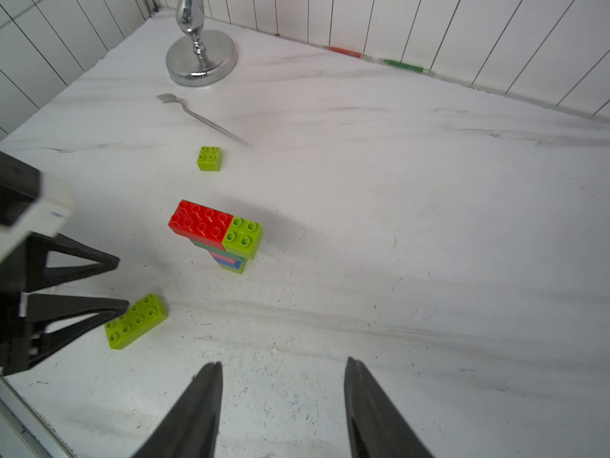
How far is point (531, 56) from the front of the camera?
0.44 metres

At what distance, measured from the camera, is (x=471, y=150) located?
41.7cm

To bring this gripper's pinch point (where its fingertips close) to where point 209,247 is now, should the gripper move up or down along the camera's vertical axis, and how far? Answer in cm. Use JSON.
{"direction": "up", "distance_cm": 3.1}

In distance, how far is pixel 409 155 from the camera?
1.361 feet

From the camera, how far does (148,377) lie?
10.95 inches

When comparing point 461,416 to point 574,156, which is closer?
point 461,416

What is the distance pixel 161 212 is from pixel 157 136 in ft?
0.51

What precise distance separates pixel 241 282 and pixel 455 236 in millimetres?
287

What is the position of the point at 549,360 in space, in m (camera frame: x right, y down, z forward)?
(0.257, 0.129, 0.294)

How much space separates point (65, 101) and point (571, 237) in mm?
875

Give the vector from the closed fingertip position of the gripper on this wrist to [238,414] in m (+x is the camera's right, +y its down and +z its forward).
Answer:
(-0.063, 0.133, 0.171)

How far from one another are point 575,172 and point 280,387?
1.598ft

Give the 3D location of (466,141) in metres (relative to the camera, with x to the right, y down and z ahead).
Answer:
(0.251, -0.128, 0.425)

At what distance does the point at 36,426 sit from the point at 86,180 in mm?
320

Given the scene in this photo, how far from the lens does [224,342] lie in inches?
11.64

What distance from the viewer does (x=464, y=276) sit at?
332mm

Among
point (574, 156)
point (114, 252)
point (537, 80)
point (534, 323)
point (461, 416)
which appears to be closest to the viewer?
point (461, 416)

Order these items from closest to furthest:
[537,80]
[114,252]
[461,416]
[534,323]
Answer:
[461,416]
[534,323]
[114,252]
[537,80]

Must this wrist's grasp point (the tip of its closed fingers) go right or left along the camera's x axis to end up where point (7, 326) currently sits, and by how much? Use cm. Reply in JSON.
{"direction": "left", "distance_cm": 20.8}

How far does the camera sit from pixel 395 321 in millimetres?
309

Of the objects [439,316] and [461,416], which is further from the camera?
[439,316]

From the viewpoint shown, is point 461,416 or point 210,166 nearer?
point 461,416

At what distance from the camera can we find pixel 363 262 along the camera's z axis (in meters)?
0.34

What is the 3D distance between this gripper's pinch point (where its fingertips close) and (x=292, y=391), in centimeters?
21.4

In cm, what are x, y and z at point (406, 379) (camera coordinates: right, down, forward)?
(10.7, 15.0, 28.3)

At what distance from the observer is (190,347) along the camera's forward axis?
29.3 centimetres

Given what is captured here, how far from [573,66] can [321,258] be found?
18.78 inches
